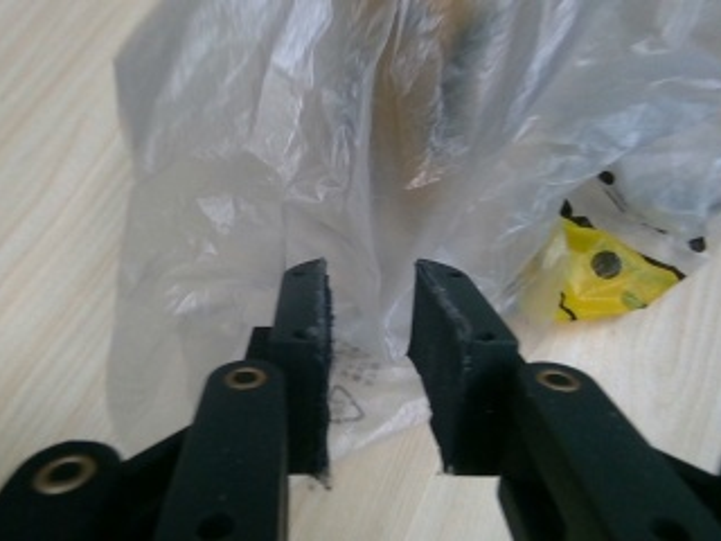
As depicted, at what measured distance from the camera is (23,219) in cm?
22.5

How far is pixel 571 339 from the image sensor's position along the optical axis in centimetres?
21.8

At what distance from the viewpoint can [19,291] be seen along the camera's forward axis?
0.212 metres

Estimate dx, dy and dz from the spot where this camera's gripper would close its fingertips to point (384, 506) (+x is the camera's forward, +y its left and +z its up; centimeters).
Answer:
(7.6, -0.7, -8.4)

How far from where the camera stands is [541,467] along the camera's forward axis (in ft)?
0.210

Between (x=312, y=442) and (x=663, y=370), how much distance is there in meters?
0.193

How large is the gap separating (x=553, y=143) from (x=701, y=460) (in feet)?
0.461

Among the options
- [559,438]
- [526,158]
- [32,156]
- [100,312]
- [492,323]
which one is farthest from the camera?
[32,156]

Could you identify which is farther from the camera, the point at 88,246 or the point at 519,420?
the point at 88,246

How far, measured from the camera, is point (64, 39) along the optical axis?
0.266 meters

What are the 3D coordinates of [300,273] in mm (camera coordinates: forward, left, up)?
(106, 13, -1)

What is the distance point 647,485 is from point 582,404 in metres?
0.015

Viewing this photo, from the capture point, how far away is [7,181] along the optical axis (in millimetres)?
232

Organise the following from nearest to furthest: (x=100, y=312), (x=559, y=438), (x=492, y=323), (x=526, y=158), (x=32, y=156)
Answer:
(x=559, y=438) < (x=492, y=323) < (x=526, y=158) < (x=100, y=312) < (x=32, y=156)

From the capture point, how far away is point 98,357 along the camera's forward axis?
204 millimetres

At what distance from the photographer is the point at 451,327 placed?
3.30 inches

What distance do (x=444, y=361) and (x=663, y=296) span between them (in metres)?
0.186

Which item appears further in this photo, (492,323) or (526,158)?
(526,158)

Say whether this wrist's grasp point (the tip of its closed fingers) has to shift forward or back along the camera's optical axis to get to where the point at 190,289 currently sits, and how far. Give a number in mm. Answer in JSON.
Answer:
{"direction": "forward", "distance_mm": 96}

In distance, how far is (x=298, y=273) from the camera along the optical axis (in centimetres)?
10.6

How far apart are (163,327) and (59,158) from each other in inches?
4.33

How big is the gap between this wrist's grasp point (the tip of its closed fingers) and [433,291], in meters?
0.022

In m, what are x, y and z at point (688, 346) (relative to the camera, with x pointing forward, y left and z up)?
(0.220, -0.142, -0.033)

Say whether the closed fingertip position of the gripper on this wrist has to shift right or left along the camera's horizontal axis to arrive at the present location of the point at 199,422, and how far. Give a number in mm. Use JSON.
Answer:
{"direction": "left", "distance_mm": 23}

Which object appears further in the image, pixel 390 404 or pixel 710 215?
pixel 710 215

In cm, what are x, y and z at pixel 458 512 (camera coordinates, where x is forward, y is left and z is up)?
(19.1, -3.7, -9.3)

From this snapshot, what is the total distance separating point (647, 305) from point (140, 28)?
28.0 centimetres
